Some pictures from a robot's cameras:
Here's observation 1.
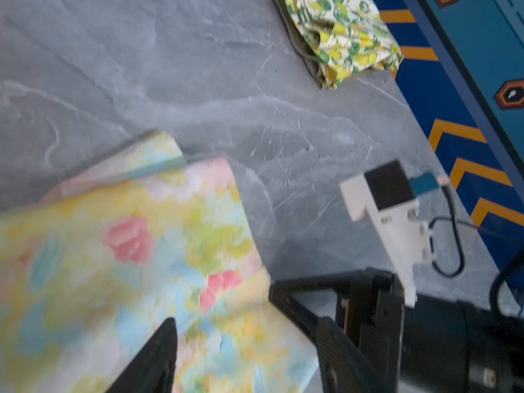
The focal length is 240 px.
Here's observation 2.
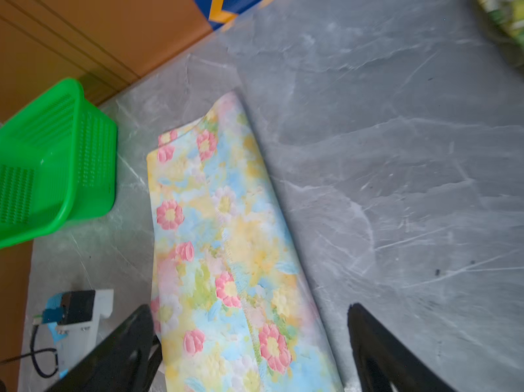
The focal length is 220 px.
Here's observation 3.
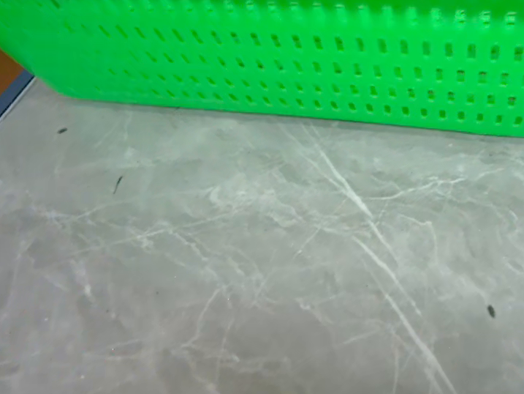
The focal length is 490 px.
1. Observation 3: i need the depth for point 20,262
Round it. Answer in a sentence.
That's 22 cm.
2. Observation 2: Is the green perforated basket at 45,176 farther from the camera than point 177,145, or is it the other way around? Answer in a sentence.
It would be the green perforated basket at 45,176.
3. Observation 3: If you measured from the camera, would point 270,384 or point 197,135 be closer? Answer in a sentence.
The closer one is point 270,384.
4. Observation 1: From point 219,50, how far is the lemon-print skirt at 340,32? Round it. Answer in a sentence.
I get 16 cm.
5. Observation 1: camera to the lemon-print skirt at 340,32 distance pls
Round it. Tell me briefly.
31 cm from the camera.
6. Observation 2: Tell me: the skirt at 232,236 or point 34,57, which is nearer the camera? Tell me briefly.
The skirt at 232,236, by the look of it.
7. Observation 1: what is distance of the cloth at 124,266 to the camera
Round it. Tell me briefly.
Somewhere near 16 cm.
